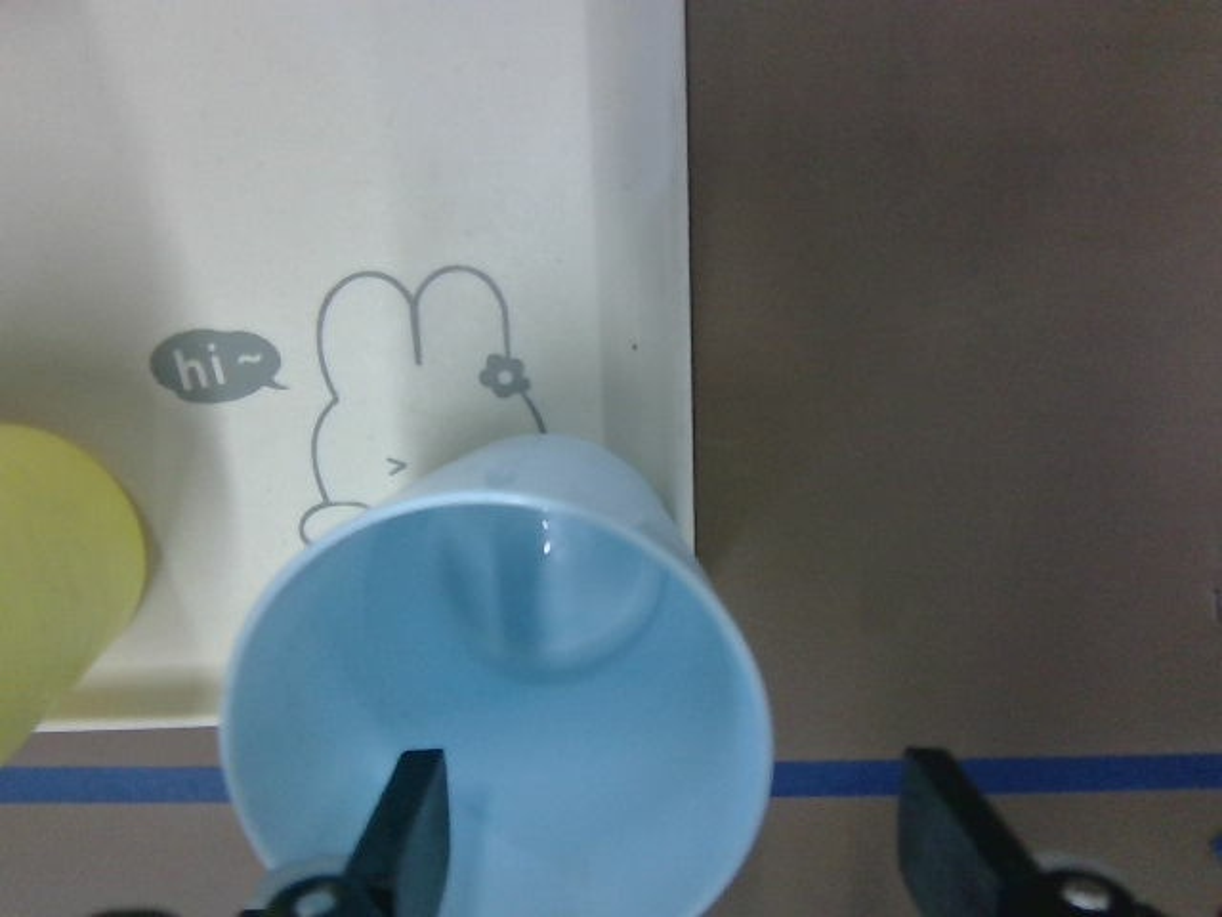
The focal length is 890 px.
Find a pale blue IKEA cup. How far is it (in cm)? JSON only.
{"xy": [495, 709], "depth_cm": 18.2}
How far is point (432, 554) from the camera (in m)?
0.196
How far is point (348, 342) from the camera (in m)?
0.193
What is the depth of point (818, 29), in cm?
18.3
